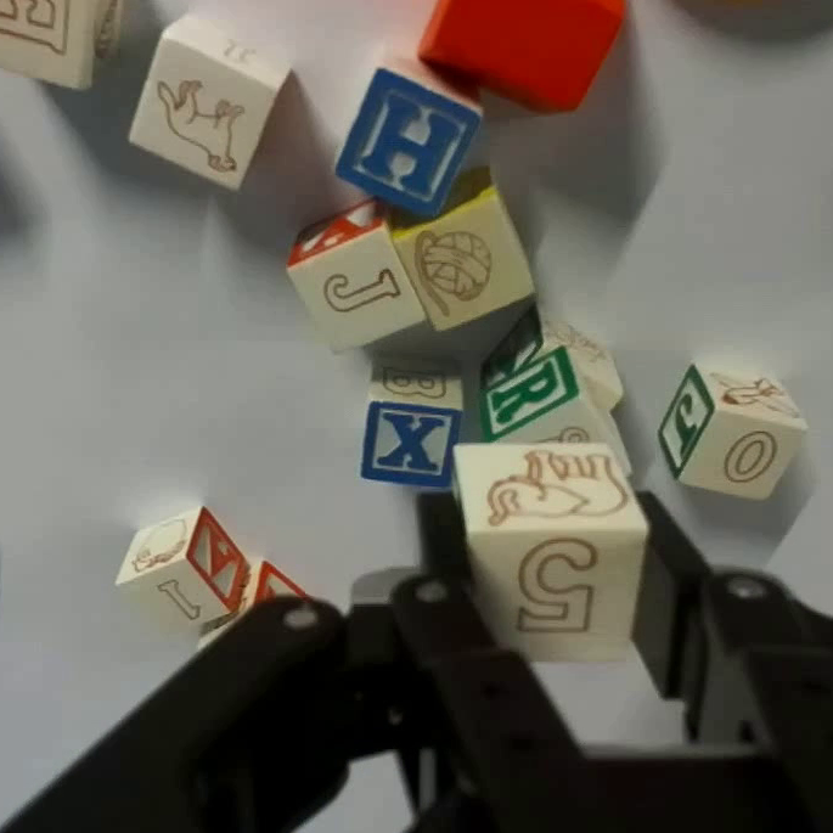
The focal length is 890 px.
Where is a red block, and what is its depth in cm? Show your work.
Pixel: (527, 46)
Endpoints: (421, 55), (606, 55)
Apparent span = 606 − 421 = 185 px
Real span ≈ 4.5 cm
Depth = focal length × real span ÷ apparent span = 890 × 4.5 ÷ 185 = 21.6 cm
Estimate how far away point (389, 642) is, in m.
0.123
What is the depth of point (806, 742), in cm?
8.9
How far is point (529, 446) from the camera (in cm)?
16.6
